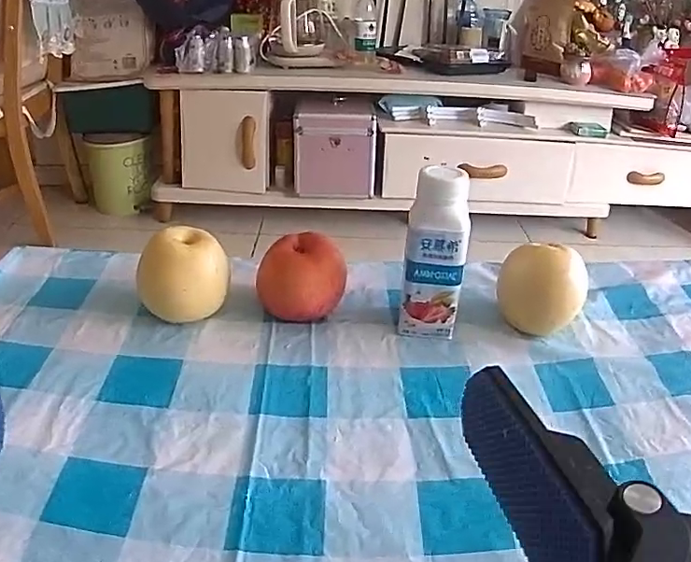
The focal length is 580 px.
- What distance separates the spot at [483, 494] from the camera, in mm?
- 337 millimeters from the camera.
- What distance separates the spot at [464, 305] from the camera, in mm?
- 518 millimeters from the camera.
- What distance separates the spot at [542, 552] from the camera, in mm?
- 82 millimeters from the camera.
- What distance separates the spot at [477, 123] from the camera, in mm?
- 1514 millimeters from the camera.
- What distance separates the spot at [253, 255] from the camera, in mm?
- 1490 millimeters from the camera.
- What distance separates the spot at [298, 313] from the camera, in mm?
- 471 millimeters from the camera.
